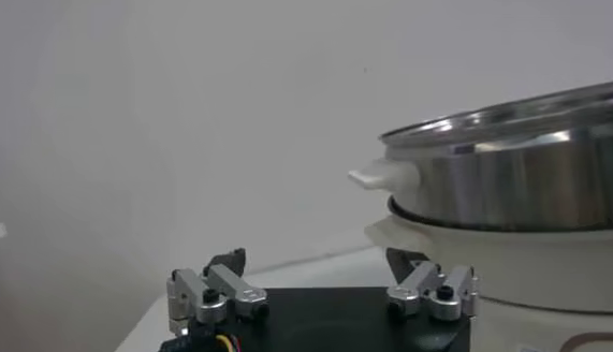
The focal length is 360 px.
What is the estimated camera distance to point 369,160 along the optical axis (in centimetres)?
66.4

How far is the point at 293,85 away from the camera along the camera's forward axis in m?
0.639

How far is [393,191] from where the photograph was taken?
29.1 centimetres

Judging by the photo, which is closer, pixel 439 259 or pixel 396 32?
pixel 439 259

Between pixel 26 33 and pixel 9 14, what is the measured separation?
4.1 cm

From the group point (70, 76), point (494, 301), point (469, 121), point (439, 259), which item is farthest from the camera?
point (70, 76)

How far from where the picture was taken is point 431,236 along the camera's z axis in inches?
11.08

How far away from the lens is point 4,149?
62.4 cm

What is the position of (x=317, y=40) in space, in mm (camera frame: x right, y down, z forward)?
(19, -242, 631)

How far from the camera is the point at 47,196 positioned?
640mm

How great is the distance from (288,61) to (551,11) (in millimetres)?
485

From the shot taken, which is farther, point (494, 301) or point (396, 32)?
point (396, 32)

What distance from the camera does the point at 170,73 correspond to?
0.624 metres

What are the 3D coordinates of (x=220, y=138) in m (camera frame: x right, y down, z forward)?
(-0.158, -0.068, 0.644)

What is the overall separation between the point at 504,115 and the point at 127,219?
64.2 centimetres

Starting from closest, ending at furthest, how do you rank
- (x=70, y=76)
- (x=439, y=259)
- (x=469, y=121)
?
(x=439, y=259), (x=469, y=121), (x=70, y=76)

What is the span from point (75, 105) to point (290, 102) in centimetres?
38.8

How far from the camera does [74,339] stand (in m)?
0.679

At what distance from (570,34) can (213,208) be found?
730mm

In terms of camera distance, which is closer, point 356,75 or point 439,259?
point 439,259

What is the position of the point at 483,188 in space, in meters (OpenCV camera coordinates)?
(0.120, 0.008, 0.243)

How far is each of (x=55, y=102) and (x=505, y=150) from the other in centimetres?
70.8

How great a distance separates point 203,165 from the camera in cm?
64.9
